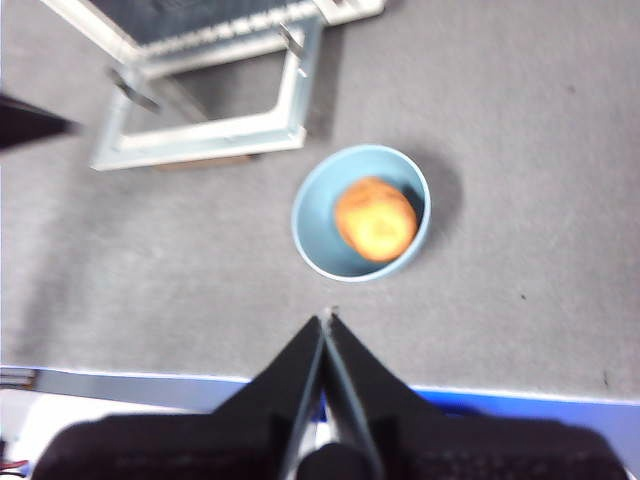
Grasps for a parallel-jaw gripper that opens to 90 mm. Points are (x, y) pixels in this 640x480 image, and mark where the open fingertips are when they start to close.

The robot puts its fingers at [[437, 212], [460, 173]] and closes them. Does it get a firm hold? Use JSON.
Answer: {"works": false, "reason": "finger_hits_object"}

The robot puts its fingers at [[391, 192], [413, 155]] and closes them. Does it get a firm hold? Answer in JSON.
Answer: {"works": true}

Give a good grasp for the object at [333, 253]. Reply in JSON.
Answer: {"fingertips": [[310, 277], [352, 237]]}

